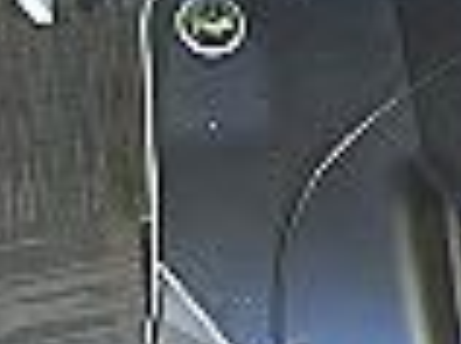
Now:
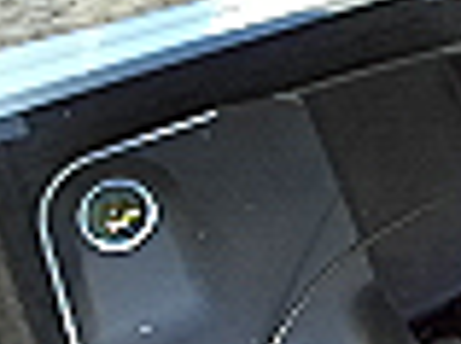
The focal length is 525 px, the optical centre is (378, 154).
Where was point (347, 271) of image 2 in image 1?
[397, 133]
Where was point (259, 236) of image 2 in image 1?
[328, 82]
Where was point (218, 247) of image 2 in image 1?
[290, 80]
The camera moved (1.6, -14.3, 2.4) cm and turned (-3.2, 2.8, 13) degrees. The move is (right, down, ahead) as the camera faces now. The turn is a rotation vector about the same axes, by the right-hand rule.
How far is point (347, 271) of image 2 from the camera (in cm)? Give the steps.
In image 1: (397, 133)
Lens distortion: small
Without the rotation = (397, 133) rotated by (3.2, -2.8, -13) degrees = (363, 103)
Shift in y = 103 − 271 = -168 px
Pixels from centre = 103 − 154 = -51 px
Depth = (focal length × move down − pixels from centre × move ahead) ÷ shift = (525 × (-14.3) − (-51) × 2.4) ÷ (-168) = (-7507.5 − (-122.4)) ÷ (-168) = -7385.1 ÷ (-168) = 44.0 cm
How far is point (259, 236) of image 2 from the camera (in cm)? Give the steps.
In image 1: (328, 82)
Lens distortion: small
Without the rotation = (328, 82) rotated by (3.2, -2.8, -13) degrees = (283, 68)
Shift in y = 68 − 236 = -168 px
Pixels from centre = 68 − 154 = -86 px
Depth = (focal length × move down − pixels from centre × move ahead) ÷ shift = (525 × (-14.3) − (-86) × 2.4) ÷ (-168) = (-7507.5 − (-206.4)) ÷ (-168) = -7301.1 ÷ (-168) = 43.5 cm
